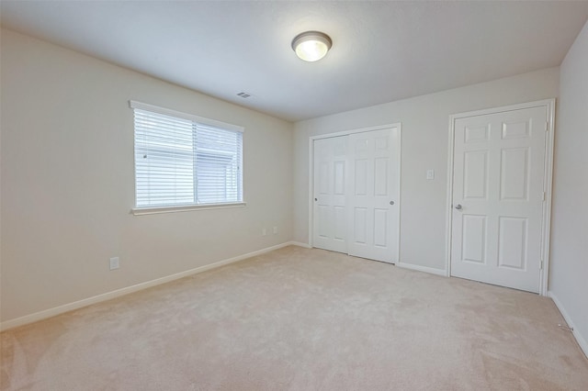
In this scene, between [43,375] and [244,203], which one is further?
[244,203]

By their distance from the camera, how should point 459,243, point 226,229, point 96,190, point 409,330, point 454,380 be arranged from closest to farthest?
point 454,380, point 409,330, point 96,190, point 459,243, point 226,229

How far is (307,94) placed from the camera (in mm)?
3318

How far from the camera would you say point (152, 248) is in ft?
9.54

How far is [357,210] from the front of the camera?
4109 mm

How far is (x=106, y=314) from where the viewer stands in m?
2.25

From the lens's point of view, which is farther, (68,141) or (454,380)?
(68,141)

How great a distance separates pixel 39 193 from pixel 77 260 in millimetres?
687

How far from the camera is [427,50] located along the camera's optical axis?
227 cm

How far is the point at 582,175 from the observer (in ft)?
6.24

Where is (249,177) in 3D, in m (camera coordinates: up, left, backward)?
(0.29, 0.73, -4.05)

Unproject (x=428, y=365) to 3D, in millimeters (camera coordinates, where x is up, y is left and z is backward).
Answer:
(-1106, -873, -1612)

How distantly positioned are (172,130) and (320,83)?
1897 mm

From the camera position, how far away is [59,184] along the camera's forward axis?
226 cm

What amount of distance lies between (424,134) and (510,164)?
1.01 m

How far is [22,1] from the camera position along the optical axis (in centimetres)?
169

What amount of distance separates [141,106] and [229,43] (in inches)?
51.5

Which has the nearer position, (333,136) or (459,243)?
(459,243)

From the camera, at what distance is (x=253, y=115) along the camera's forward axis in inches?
161

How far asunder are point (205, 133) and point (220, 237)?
58.7 inches

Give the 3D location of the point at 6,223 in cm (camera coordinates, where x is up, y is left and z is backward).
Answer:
(-23, 233, -202)

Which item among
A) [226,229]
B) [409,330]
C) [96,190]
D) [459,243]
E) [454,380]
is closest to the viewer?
[454,380]

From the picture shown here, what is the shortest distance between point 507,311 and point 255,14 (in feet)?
10.9
